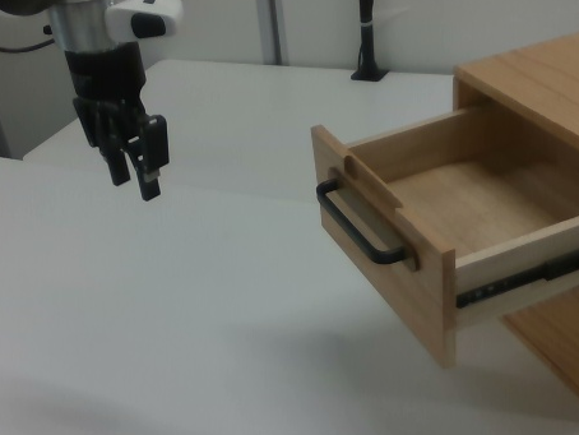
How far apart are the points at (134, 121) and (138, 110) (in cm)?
1.3
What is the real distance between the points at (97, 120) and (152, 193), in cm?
9.7
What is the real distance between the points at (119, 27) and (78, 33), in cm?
3.9
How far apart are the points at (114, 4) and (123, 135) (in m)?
0.14
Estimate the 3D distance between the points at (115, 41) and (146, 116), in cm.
8.2
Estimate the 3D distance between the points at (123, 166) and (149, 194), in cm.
6.7
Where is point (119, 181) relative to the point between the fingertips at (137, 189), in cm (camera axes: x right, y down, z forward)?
-2.3, -1.0, 1.4
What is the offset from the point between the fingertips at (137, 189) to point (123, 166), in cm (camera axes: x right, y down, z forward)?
-1.8, -2.7, 1.1
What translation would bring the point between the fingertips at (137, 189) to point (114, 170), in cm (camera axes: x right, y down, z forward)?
-2.7, -2.2, 0.4
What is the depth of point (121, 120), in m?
0.81
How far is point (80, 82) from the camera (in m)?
0.78
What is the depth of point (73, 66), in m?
0.78
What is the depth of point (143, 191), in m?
0.85
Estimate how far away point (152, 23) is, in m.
0.75
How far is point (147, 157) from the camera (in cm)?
80.4
